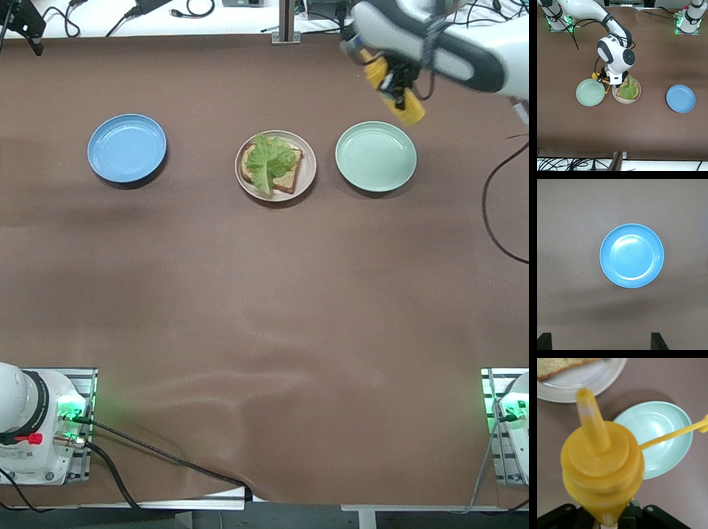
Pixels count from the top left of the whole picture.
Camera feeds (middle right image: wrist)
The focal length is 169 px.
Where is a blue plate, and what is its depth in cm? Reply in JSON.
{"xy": [632, 256], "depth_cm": 53.5}
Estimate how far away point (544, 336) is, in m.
0.141
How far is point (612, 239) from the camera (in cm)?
52.2
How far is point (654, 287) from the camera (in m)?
0.555
